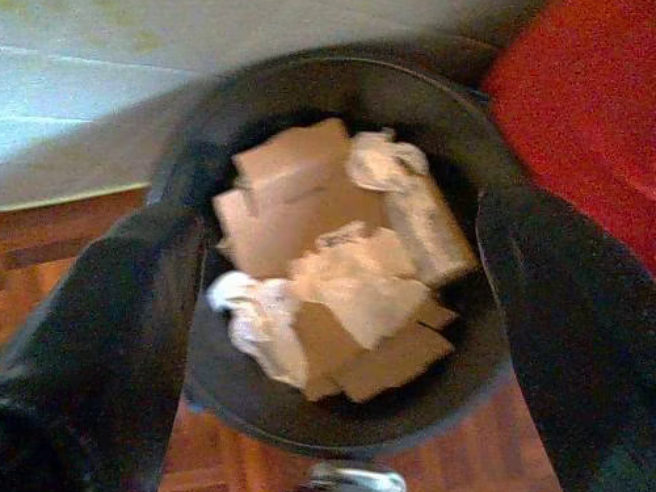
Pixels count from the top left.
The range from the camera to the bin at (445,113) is 40.3 centimetres.
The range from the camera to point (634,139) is 26.5 centimetres.
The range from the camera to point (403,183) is 47.4 centimetres.
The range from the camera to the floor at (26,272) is 69.1 centimetres.
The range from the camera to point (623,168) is 28.6 centimetres.
